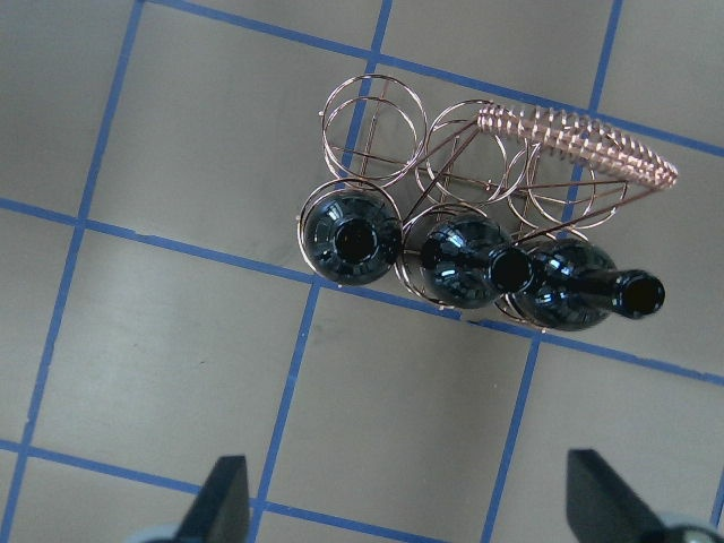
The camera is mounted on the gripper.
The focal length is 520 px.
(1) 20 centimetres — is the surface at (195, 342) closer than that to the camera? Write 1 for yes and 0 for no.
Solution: 0
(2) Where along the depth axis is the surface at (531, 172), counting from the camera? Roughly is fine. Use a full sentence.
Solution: Along the camera's viewing axis, the surface at (531, 172) is 54 centimetres out.
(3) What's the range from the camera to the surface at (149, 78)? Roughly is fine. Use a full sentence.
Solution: The distance from the camera to the surface at (149, 78) comes out to 53 centimetres.
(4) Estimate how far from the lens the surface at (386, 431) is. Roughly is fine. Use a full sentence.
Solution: The camera sees the surface at (386, 431) at a depth of 54 centimetres.
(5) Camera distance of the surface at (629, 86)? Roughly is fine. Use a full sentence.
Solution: From where the picture was taken, the surface at (629, 86) is about 55 centimetres away.
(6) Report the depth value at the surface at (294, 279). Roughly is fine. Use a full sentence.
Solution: The distance from the camera to the surface at (294, 279) is 54 centimetres.
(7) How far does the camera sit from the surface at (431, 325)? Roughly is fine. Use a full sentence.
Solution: The depth of the surface at (431, 325) is 54 centimetres.
